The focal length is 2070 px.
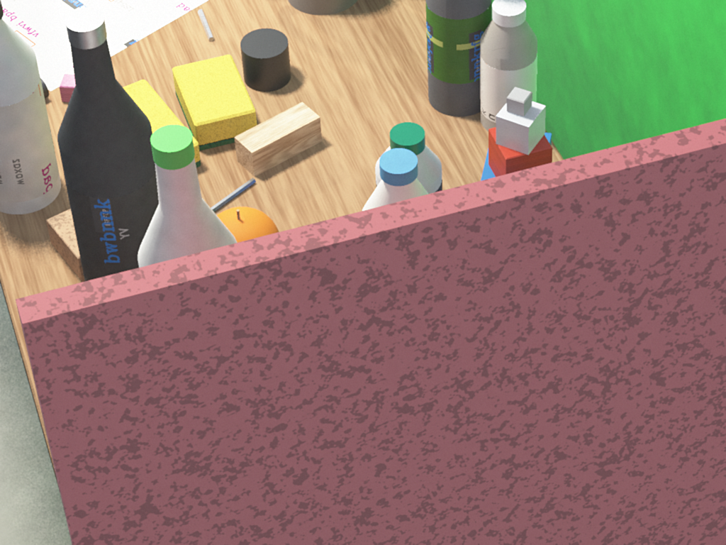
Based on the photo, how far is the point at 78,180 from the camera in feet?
5.435

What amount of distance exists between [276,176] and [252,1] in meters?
0.265

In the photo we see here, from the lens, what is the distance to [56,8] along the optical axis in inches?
82.20

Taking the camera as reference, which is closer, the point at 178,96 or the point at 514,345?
the point at 514,345

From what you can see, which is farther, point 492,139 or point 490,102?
point 490,102

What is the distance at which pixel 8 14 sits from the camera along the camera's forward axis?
2084mm

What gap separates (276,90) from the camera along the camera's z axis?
6.501 feet

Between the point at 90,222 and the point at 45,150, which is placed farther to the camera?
the point at 45,150

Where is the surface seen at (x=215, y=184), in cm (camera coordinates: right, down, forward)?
(-13.5, -8.0, 189.0)

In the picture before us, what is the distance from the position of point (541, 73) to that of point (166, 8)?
67.4 centimetres

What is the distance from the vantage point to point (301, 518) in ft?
4.357

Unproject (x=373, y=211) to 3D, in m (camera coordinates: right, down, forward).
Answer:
(0.006, -0.035, 1.187)

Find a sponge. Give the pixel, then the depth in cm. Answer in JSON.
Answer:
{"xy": [214, 101], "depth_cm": 192.3}

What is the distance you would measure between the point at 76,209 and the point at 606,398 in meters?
0.537

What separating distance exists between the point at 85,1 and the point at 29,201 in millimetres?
310

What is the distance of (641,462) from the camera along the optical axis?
140.3 centimetres

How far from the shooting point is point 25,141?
181.9 centimetres

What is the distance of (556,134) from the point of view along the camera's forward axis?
2.610 m
